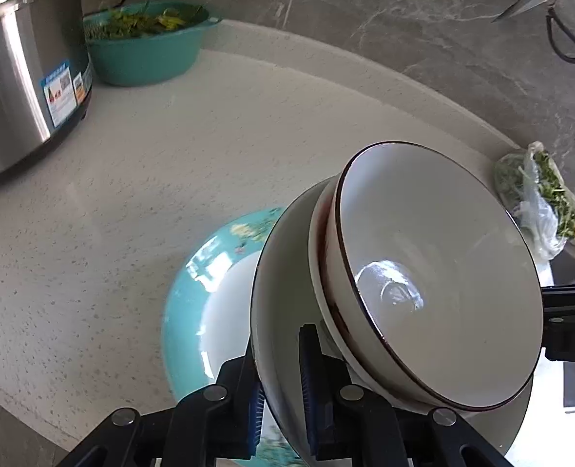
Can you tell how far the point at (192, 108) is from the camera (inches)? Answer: Estimated at 16.4 in.
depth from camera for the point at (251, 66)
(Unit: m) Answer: The point at (251, 66) sits about 0.528 m away.
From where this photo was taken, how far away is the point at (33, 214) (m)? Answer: Its depth is about 0.264 m.
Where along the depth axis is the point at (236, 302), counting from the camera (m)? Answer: Approximately 0.259 m.
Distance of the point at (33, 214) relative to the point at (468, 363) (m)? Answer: Around 0.430 m.
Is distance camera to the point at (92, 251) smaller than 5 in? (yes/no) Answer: No.
